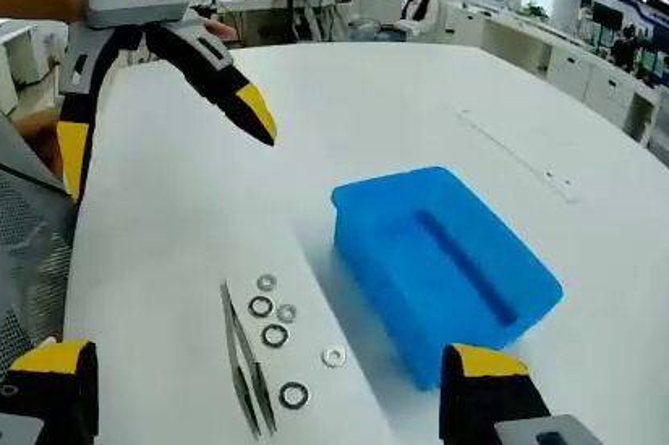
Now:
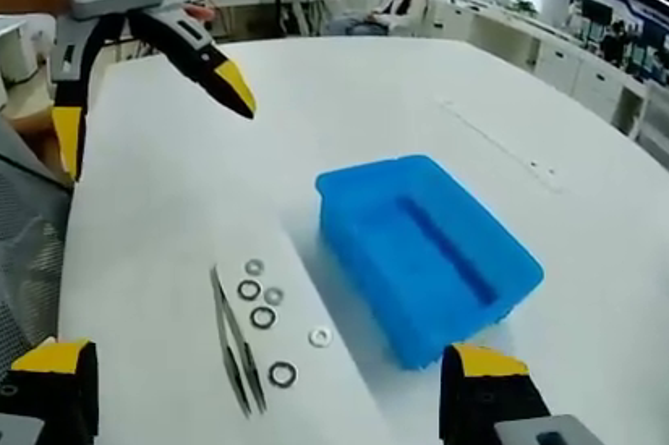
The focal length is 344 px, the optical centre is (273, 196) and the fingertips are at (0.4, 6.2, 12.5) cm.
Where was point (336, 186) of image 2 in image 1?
[352, 200]
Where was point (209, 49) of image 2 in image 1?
[231, 70]
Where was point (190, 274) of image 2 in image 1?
[200, 290]
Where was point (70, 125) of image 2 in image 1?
[75, 142]
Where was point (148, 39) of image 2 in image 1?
[165, 55]
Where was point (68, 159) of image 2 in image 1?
[71, 178]
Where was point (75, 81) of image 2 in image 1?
[84, 95]
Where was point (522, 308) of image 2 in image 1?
[540, 326]
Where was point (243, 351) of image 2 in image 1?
[253, 370]
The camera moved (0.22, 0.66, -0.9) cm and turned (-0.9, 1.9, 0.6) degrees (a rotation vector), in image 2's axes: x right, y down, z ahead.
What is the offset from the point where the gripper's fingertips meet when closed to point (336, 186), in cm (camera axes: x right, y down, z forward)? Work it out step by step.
Match in image 1: (352, 200)
Lens distortion: small
Corrected for the turn = (352, 200) rotated by (0.9, -1.9, -0.6) degrees = (340, 194)
Disparity in y = 194 − 186 = 8 px, too small to triangulate
Depth by eye ≈ 28.2 cm
Right of the camera = (x − centre x) × depth / focal length = (336 − 273) × 28.2 / 344 = 5.2 cm
Down from the camera = (y − centre y) × depth / focal length = (186 − 196) × 28.2 / 344 = -0.8 cm
Offset = (right, down, depth) − fingertips = (5.2, -0.8, 28.2) − (0.4, 6.2, 12.5) = (4.8, -7.0, 15.7) cm
Between the fingers? no
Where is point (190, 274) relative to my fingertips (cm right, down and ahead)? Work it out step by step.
Match in image 1: (200, 290)
Lens distortion: small
Corrected for the turn = (200, 290) rotated by (0.9, -1.9, -0.6) degrees = (189, 286)
Disparity in y = 286 − 274 = 12 px
Pixels from centre = 286 − 196 = 90 px
Depth = (focal length × move down − pixels from centre × move ahead) / disparity = (344 × 0.66 − 90 × (-0.9)) / 12 = (227.04 − (-81)) / 12 = 308.04 / 12 = 25.7 cm
Right of the camera ≈ -6.4 cm
Down from the camera ≈ 6.1 cm
Offset = (right, down, depth) − fingertips = (-6.4, 6.1, 25.7) − (0.4, 6.2, 12.5) = (-6.8, -0.1, 13.2) cm
Between the fingers? no
